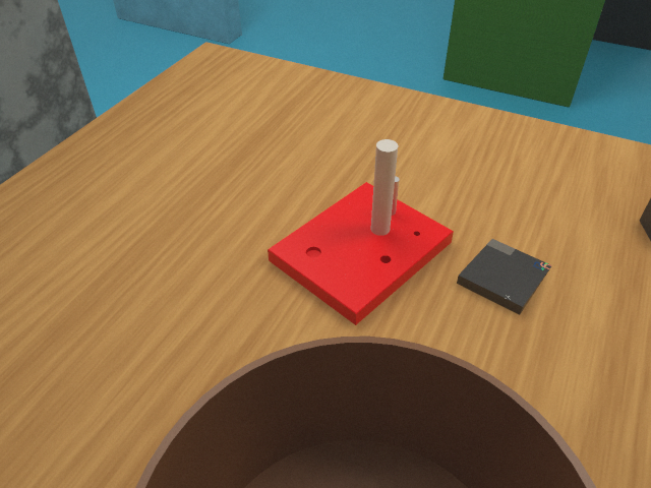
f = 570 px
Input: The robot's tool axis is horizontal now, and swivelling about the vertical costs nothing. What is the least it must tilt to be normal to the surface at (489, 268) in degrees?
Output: 81 deg.
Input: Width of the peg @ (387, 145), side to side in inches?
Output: 0.5 in.
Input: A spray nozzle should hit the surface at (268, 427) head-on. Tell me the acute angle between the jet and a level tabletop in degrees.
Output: 9 deg.
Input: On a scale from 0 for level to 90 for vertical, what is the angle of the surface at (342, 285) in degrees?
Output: 0 deg.
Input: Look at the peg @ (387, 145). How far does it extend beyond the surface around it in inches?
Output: 2.7 in.
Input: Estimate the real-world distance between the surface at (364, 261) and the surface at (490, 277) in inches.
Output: 3.2 in.
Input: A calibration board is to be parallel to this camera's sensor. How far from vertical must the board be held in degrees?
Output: 44 deg.
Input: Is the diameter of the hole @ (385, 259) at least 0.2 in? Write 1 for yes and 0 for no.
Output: 1
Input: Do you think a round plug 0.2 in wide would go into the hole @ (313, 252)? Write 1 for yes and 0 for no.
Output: 1
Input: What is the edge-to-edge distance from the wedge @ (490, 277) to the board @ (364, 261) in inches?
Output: 0.8 in.
